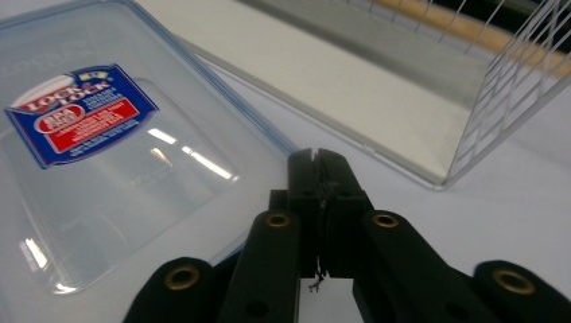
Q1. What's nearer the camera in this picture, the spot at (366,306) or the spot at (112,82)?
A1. the spot at (366,306)

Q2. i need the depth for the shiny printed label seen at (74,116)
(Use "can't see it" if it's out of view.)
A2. 12.9 cm

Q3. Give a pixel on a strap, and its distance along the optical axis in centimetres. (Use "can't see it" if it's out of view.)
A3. can't see it

